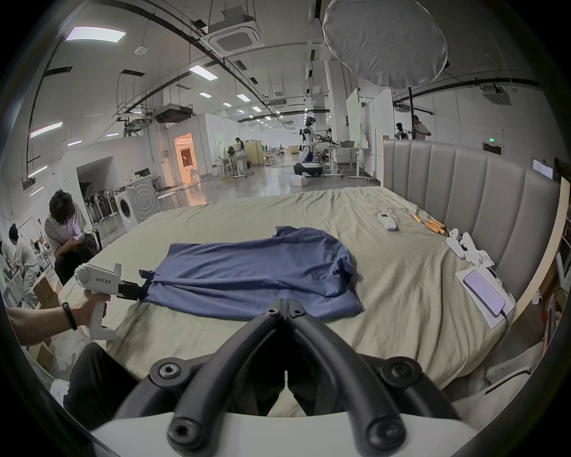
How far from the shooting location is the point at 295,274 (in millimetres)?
428

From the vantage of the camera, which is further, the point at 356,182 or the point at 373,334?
the point at 356,182

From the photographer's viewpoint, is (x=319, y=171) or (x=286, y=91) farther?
(x=286, y=91)

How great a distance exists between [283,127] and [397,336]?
304.13 inches

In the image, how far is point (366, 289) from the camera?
355 millimetres

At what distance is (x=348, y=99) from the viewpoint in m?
3.427

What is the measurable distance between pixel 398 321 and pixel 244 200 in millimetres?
1081

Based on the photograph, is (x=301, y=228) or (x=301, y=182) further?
(x=301, y=182)

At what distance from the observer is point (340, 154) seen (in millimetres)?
4904

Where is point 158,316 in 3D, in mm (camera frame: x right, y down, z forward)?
(-327, 227, 316)

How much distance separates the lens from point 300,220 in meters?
0.742

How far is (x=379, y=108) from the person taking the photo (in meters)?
2.265

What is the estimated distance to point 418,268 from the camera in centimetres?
37.2

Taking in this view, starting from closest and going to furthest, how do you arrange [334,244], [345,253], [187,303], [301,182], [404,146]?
[187,303]
[345,253]
[334,244]
[404,146]
[301,182]

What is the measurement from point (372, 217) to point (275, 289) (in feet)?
1.743

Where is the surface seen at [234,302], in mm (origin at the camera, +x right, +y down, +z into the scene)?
(-122, 177, 367)

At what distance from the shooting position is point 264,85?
230.08 inches

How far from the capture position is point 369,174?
3581 mm

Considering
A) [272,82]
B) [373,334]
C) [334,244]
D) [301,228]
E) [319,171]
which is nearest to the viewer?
[373,334]

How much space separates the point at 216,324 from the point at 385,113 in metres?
3.334

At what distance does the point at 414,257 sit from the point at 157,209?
3.387m

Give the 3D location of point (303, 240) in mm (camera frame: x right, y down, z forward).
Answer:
(57, 39, 538)

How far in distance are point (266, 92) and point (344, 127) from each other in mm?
4128
